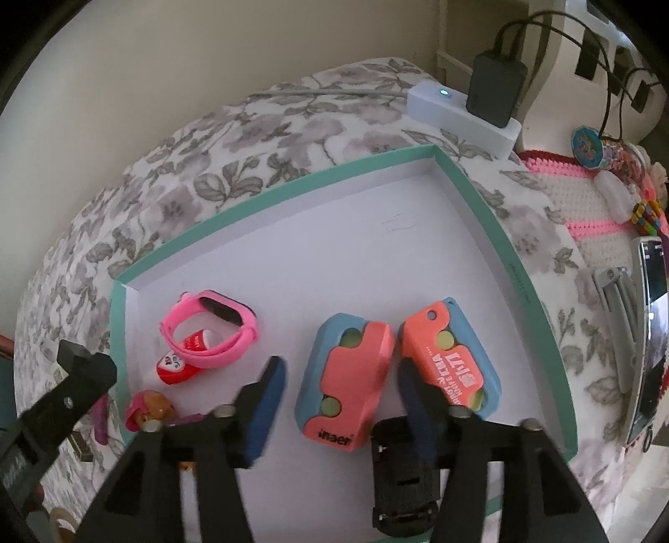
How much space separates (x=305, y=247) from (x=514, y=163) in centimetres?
21.1

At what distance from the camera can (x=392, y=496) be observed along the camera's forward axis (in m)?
0.095

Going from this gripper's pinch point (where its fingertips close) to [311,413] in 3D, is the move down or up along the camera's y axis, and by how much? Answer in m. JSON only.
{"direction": "down", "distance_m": 0.024}

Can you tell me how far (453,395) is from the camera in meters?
0.110

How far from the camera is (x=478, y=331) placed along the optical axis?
140 millimetres

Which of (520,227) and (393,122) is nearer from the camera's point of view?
(520,227)

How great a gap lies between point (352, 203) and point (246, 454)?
0.168 m

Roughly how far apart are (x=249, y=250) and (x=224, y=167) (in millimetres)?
104

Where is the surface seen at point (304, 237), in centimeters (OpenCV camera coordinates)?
(-2.4, -4.0, 17.6)

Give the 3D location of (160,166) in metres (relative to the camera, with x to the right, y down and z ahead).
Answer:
(-0.244, -0.174, 0.256)

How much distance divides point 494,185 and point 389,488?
226mm

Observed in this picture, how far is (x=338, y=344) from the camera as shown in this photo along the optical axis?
0.427 feet

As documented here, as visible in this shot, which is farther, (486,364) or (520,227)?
(520,227)

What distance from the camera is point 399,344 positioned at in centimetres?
13.9

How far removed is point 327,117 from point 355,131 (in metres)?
0.043

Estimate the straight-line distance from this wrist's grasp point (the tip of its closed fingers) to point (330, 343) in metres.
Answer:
0.012

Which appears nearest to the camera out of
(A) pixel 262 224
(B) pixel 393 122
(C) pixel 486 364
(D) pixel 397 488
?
(D) pixel 397 488

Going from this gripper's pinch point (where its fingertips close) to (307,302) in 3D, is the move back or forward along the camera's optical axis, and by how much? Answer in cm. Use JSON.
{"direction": "forward", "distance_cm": 3.2}

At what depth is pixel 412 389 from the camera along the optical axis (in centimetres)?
9.4

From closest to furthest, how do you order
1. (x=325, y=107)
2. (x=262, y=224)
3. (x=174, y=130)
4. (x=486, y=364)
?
1. (x=486, y=364)
2. (x=262, y=224)
3. (x=325, y=107)
4. (x=174, y=130)

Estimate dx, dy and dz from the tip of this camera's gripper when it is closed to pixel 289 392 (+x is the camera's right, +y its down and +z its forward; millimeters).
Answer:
(-31, 23, 16)

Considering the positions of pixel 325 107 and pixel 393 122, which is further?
pixel 325 107

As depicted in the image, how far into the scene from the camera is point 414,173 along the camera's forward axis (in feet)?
0.574

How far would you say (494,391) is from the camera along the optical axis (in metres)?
0.110

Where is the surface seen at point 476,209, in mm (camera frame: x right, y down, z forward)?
(90, -56, 145)

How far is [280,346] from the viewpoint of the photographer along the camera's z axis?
6.09 inches

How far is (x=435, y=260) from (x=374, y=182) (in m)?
0.073
